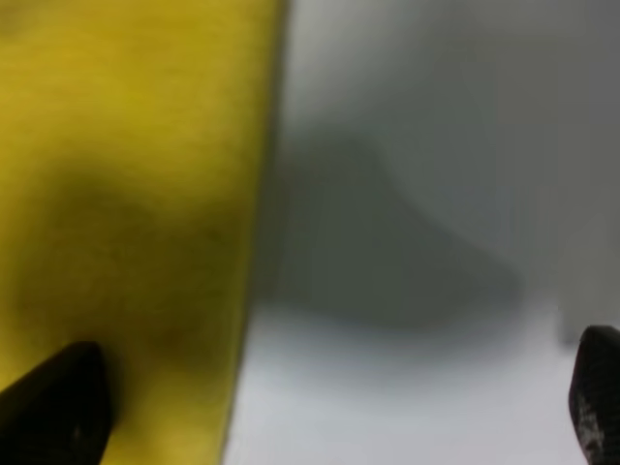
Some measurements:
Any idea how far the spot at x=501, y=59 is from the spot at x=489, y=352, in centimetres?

6 cm

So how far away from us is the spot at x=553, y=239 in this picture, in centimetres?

13 cm

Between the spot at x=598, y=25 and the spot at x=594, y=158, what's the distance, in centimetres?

3 cm

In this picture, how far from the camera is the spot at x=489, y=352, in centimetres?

13 cm

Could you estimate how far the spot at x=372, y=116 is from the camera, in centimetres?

12 cm

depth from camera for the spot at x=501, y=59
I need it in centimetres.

12 cm

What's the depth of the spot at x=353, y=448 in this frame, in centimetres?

13 cm

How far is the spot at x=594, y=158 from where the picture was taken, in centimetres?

12 cm

